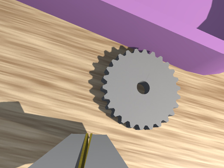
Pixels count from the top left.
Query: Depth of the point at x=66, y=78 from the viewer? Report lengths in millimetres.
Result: 107 mm.
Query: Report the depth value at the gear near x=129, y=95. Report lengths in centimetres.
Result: 10.6 cm.
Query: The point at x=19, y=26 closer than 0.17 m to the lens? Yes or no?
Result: Yes.
